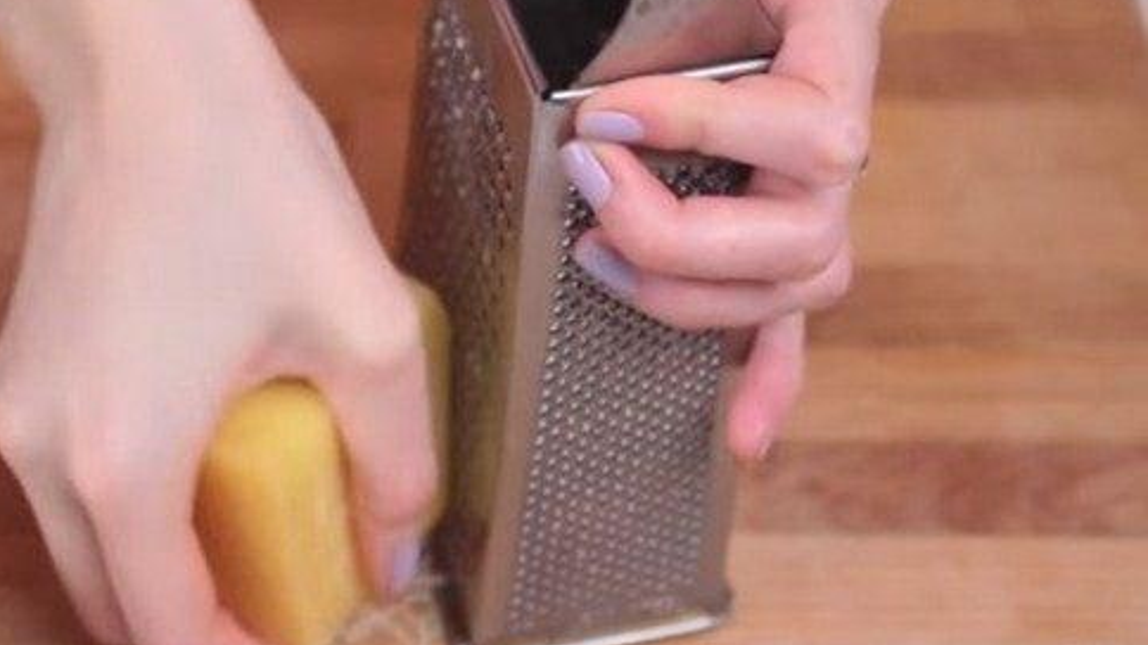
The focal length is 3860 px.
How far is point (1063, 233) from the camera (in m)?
1.000
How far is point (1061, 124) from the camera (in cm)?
102.6
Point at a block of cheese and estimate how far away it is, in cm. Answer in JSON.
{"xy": [295, 506], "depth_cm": 82.8}
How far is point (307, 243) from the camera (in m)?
0.788
